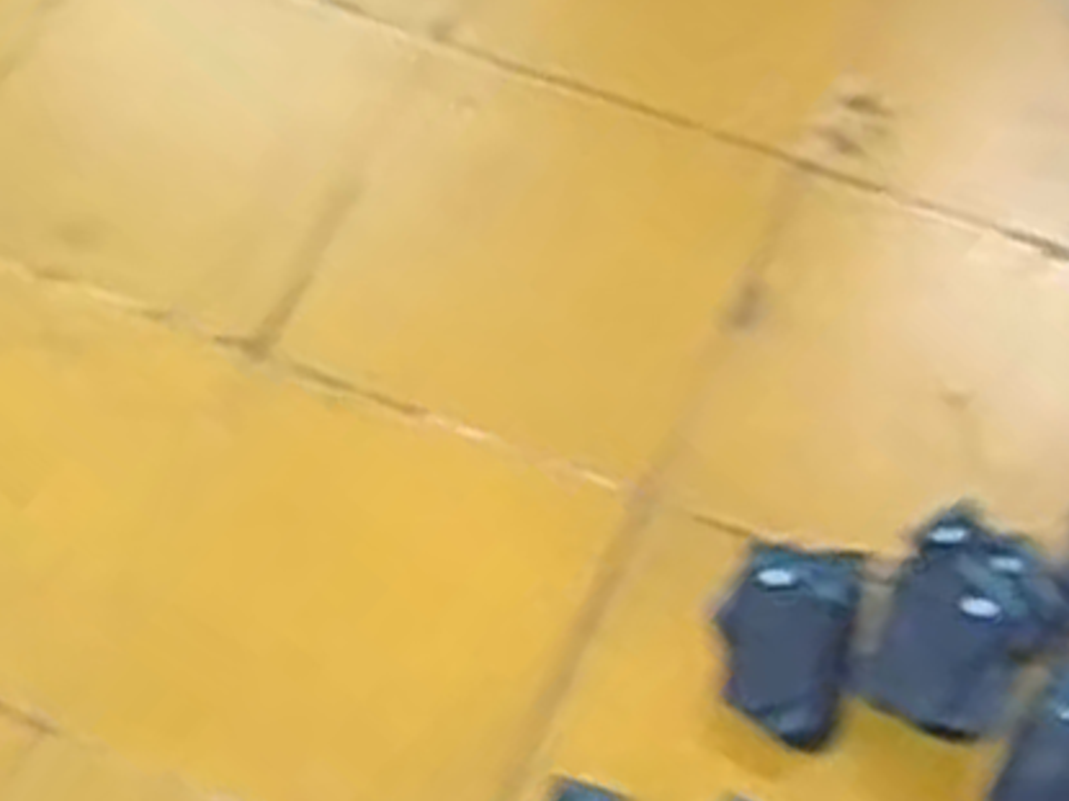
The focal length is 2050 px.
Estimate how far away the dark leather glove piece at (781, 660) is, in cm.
88.0
